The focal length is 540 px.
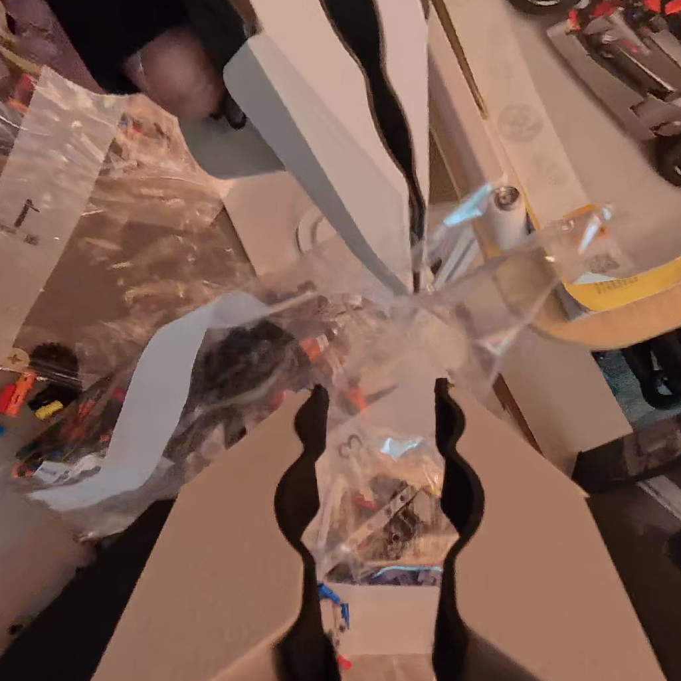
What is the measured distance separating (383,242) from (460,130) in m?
0.15

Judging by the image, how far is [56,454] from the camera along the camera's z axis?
0.23 m

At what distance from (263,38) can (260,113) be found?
1.4 centimetres

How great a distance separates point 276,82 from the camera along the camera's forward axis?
12.0 centimetres

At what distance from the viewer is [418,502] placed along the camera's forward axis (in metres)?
0.32

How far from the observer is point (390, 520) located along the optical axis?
12.10 inches

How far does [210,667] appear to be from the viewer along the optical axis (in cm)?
6.0

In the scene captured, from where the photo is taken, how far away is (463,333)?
0.519 ft

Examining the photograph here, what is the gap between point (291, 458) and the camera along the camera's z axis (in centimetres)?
10.1

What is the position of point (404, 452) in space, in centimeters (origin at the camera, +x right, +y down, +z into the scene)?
(3.6, 6.4, 28.7)

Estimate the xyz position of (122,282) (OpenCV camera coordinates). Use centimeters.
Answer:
(-12.5, -2.9, 33.4)

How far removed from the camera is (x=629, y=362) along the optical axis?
1.27 metres

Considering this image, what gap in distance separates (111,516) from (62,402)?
0.07 meters

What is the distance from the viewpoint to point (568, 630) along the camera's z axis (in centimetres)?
6.2

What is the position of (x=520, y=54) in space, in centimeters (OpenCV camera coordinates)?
(8.5, -12.8, 27.2)
